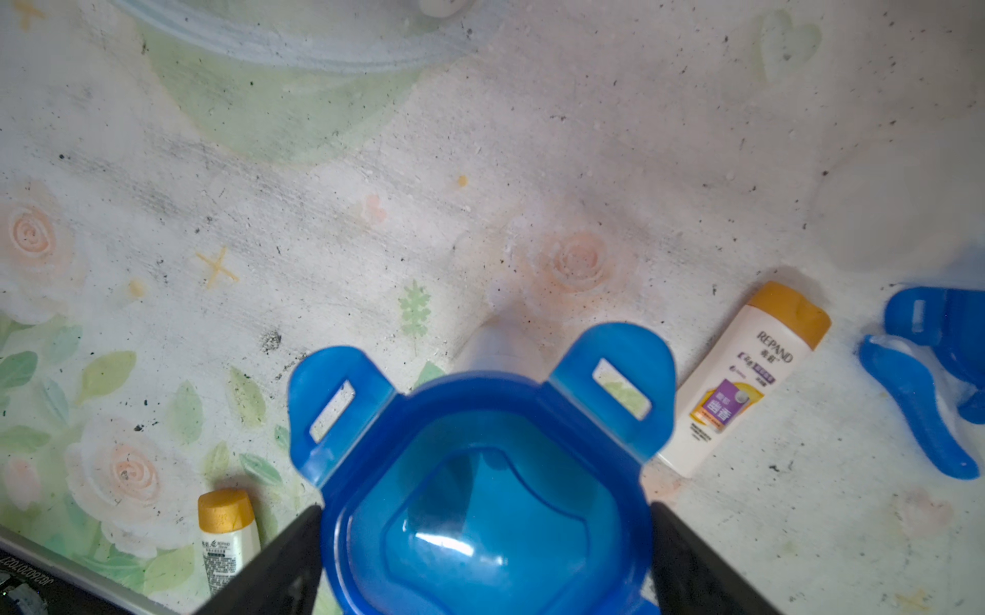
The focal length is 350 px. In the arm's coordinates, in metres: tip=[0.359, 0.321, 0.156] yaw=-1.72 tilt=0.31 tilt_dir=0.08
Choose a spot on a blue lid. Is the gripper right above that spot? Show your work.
Blue lid: pixel (480, 479)
Going straight down, the gripper lands at: (485, 518)
Offset right in the image: about -0.001 m
Offset up in the image: about 0.016 m
Image right, in the arm's axes = (cos(yaw), sin(yaw)) = (cos(-1.72), sin(-1.72)) = (-0.149, -0.989)
Image up, in the arm's axes = (-sin(yaw), cos(yaw)) = (0.989, -0.149)
Move = offset right * image right + offset up * image up = -0.001 * (-0.149, -0.989) + 0.016 * (0.989, -0.149) = (0.016, -0.001) m
Goal = tip + move = (0.359, 0.321) + (0.016, -0.001) = (0.375, 0.320) m
Length of the move = sqrt(0.016^2 + (-0.001)^2) = 0.016 m
Lined up (within 0.02 m)? 0.016 < 0.02, so yes
